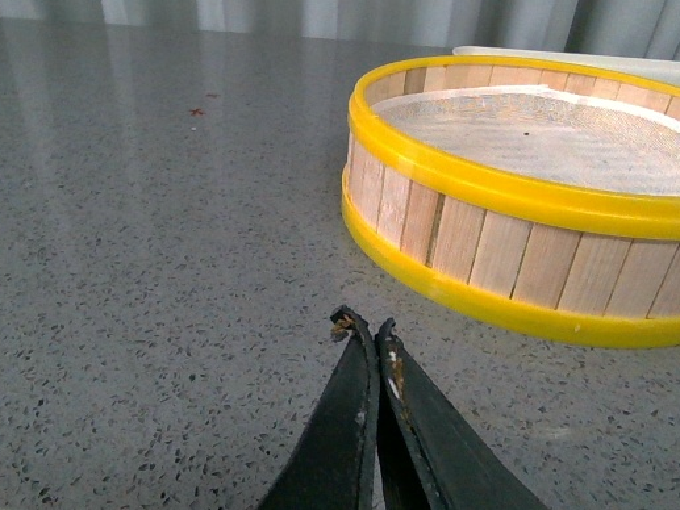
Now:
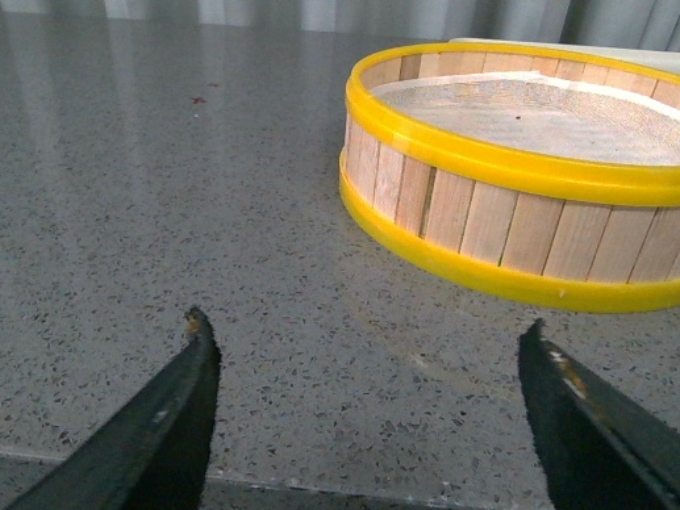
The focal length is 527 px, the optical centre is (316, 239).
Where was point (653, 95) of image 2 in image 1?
[667, 111]
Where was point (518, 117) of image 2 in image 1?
[527, 133]
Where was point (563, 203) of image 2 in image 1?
[580, 235]
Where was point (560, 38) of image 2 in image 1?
[567, 44]
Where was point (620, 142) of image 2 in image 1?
[633, 160]
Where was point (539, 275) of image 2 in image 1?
[553, 309]
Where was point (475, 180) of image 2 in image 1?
[486, 209]
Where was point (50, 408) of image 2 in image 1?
[31, 459]
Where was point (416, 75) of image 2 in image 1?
[421, 89]
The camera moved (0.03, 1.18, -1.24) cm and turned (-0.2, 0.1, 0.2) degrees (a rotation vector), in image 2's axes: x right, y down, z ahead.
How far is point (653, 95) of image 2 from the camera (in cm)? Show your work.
Same point in image 1: (667, 111)
Lens distortion: small
Corrected for the turn = (667, 111) rotated by (0.2, -0.1, -0.2) degrees = (666, 108)
Disparity in x = 666 − 653 = 13 px
Pixels from centre = 666 − 316 = 350 px
Depth = (focal length × move right − pixels from centre × move ahead) / disparity = (527 × 0.03 − 350 × (-1.24)) / 13 = (15.81 − (-434)) / 13 = 449.81 / 13 = 34.6 cm
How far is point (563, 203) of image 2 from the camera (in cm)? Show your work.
Same point in image 1: (580, 235)
Lens distortion: small
Corrected for the turn = (580, 235) rotated by (0.2, -0.1, -0.2) degrees = (579, 232)
Disparity in y = 232 − 203 = 29 px
Pixels from centre = 232 − 239 = -7 px
Depth = (focal length × move down − pixels from centre × move ahead) / disparity = (527 × 1.18 − (-7) × (-1.24)) / 29 = (621.86 − 8.68) / 29 = 613.18 / 29 = 21.1 cm
